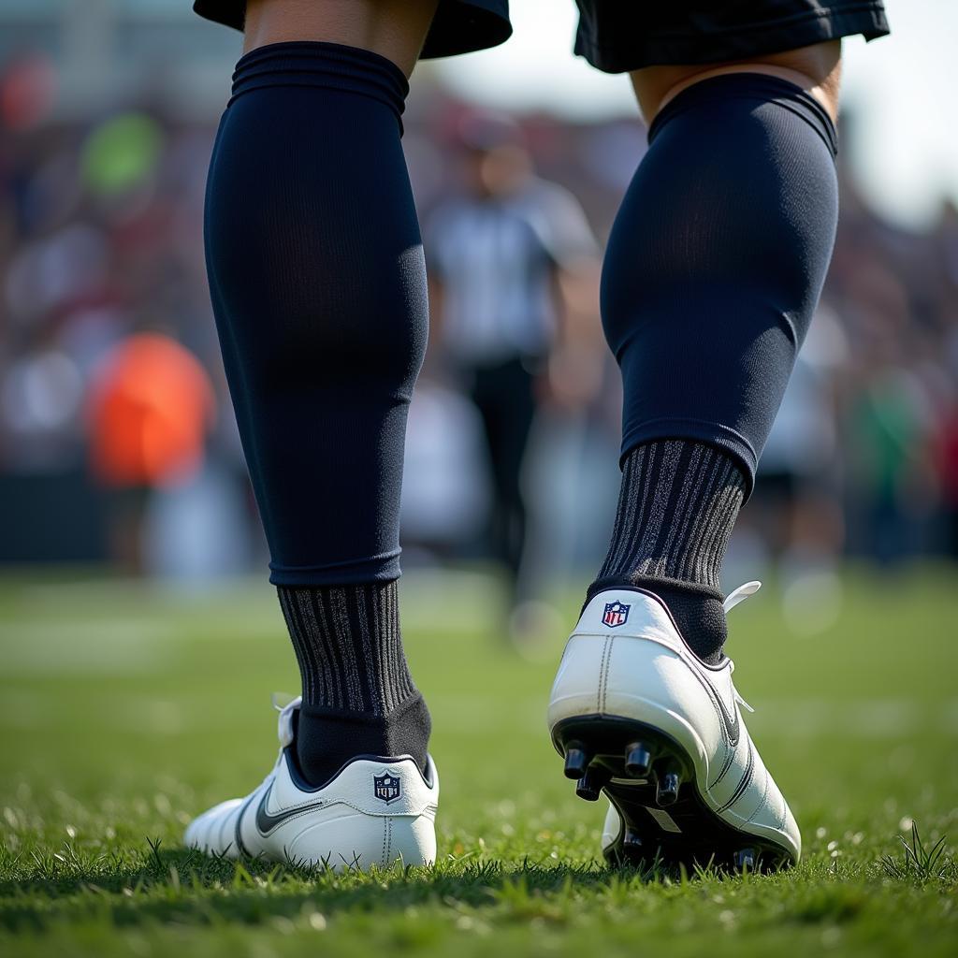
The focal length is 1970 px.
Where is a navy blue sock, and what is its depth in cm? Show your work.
Position in the image: (321, 358)
Endpoints: (297, 42), (361, 749)
Span in the image = √((361 − 297)² + (749 − 42)²) = 710 px
Physical span ≈ 42.1 cm
Depth = focal length × physical span ÷ span in the image = 1970 × 42.1 ÷ 710 = 116.8 cm
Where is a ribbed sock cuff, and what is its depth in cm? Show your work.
Position in the image: (322, 71)
Endpoints: (238, 64), (408, 82)
Span in the image = √((408 − 238)² + (82 − 64)²) = 171 px
Physical span ≈ 10.2 cm
Depth = focal length × physical span ÷ span in the image = 1970 × 10.2 ÷ 171 = 117.5 cm
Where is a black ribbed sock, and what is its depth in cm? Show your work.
Position in the image: (676, 532)
Endpoints: (671, 439), (700, 657)
Span in the image = √((700 − 671)² + (657 − 439)²) = 220 px
Physical span ≈ 12.9 cm
Depth = focal length × physical span ÷ span in the image = 1970 × 12.9 ÷ 220 = 115.5 cm
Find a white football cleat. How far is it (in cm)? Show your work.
Position in the image: (664, 741)
Endpoints: (587, 608), (742, 867)
Span in the image = √((742 − 587)² + (867 − 608)²) = 302 px
Physical span ≈ 17.1 cm
Depth = focal length × physical span ÷ span in the image = 1970 × 17.1 ÷ 302 = 111.5 cm
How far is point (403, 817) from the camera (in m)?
1.18
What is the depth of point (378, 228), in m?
1.17
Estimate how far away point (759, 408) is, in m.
1.18
